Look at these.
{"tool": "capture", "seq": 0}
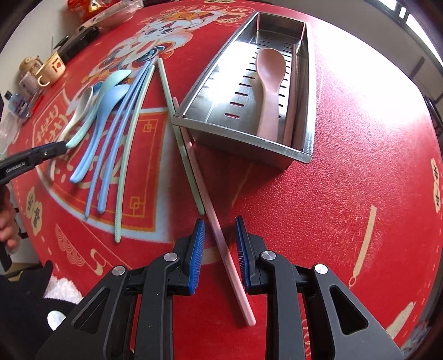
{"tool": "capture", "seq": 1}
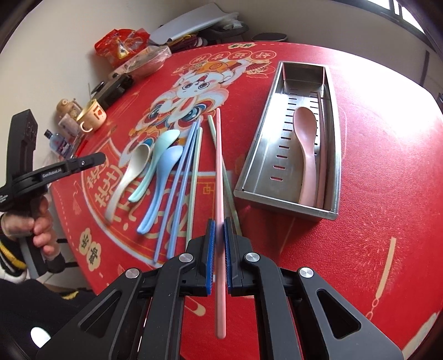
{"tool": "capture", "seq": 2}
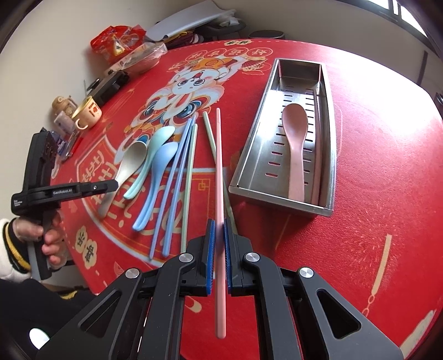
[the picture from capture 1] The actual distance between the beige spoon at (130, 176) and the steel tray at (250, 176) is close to 8.2 inches.
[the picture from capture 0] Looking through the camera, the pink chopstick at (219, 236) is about 4.9 inches away.
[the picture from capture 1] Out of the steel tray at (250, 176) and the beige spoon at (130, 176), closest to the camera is the steel tray.
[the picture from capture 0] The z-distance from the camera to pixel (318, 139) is 5.5 inches.
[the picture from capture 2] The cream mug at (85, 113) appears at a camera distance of 15.2 inches.
